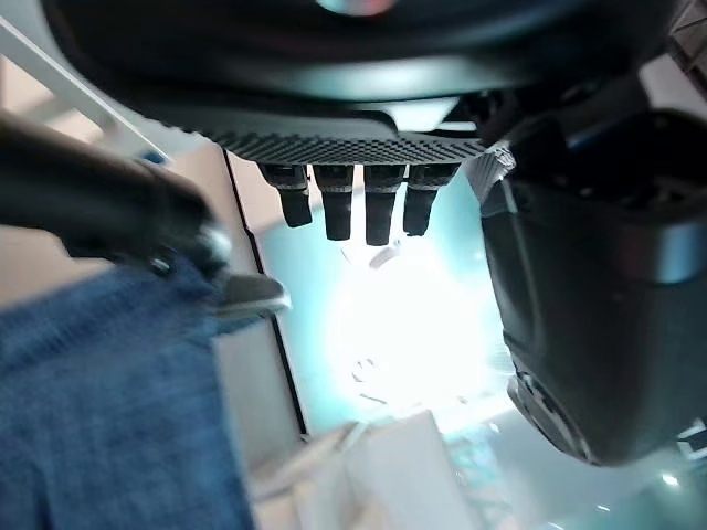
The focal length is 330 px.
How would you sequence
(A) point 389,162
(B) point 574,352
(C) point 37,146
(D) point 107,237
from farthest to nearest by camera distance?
1. (D) point 107,237
2. (C) point 37,146
3. (A) point 389,162
4. (B) point 574,352

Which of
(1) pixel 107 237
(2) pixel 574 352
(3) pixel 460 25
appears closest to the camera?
(3) pixel 460 25

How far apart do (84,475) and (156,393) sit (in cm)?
5.0

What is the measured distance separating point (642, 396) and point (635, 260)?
1.01 inches

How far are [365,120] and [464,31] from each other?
0.83 inches

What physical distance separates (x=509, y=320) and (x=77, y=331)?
21.0cm

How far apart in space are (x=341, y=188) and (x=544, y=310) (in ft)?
0.309

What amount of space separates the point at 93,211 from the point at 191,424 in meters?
0.096

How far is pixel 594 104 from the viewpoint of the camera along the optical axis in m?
0.050

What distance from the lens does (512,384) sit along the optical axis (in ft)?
0.293

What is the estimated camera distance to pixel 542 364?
2.75 inches

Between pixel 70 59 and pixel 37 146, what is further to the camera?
pixel 37 146

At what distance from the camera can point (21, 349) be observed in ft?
0.582

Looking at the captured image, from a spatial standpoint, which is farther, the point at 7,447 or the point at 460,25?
the point at 7,447

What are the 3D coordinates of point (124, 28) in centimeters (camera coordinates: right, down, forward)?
(-2.9, -2.9, 3.9)

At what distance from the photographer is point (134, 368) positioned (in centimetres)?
16.0

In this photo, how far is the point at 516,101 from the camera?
0.053m

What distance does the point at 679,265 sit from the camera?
46 mm

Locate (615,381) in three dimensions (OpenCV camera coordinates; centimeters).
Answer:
(4.3, 1.8, 5.8)

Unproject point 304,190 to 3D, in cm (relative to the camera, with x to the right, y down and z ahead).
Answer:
(-2.6, -3.5, 13.5)

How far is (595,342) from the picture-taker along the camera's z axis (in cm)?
5.8

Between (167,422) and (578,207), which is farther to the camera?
(167,422)

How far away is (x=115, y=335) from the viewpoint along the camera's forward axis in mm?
171
